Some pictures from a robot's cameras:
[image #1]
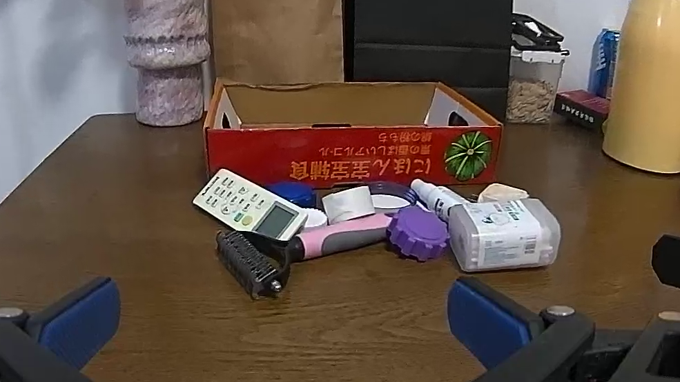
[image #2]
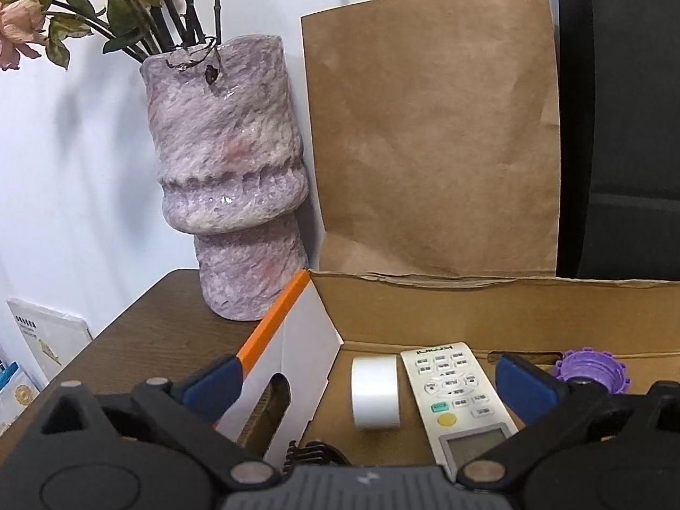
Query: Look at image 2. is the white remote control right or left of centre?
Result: right
